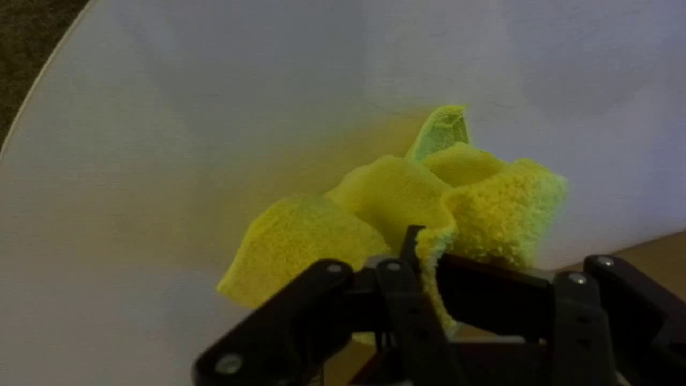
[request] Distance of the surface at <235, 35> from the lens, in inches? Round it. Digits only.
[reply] 10
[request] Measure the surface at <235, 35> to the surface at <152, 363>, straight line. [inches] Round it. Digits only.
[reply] 14
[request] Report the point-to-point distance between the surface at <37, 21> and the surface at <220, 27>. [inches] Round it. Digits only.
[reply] 37
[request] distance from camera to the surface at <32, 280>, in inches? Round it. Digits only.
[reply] 14
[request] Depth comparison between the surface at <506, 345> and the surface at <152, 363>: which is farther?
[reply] surface at <152, 363>
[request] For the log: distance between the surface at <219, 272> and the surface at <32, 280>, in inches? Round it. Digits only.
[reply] 6
